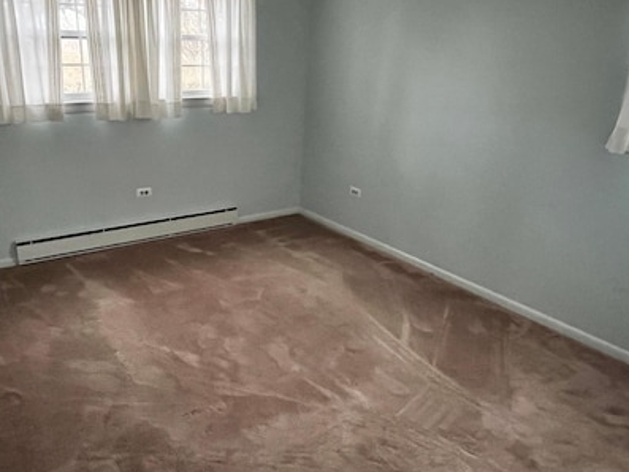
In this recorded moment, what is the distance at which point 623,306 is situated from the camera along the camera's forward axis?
303cm

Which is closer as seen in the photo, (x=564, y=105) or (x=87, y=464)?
(x=87, y=464)

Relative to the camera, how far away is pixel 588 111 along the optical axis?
9.76ft

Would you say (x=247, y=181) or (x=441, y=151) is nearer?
(x=441, y=151)

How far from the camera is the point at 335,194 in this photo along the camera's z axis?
15.5 feet

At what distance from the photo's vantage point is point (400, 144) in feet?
13.3

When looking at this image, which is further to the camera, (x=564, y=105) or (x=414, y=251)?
(x=414, y=251)

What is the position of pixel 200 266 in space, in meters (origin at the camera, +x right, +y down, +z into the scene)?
(-0.92, 0.24, 3.74)

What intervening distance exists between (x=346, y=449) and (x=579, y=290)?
1.88 meters

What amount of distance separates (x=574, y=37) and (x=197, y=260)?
9.57ft

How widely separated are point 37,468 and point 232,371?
1007 mm

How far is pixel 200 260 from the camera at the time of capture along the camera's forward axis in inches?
152

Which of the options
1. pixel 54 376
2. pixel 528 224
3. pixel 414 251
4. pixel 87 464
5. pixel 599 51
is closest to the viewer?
pixel 87 464

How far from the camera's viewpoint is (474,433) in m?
2.35

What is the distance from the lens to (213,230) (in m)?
4.50

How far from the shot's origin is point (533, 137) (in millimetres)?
3244

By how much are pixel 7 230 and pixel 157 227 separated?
1.22 meters

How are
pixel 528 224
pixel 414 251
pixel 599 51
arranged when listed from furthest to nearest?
pixel 414 251
pixel 528 224
pixel 599 51

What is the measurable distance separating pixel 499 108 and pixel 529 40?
438 mm

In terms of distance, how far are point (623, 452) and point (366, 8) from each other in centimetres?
342

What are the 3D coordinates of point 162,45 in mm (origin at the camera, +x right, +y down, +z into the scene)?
(-1235, -1546, 3665)

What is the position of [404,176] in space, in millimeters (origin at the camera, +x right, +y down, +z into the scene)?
(707, -494, 4067)

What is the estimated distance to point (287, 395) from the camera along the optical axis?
2.43 metres
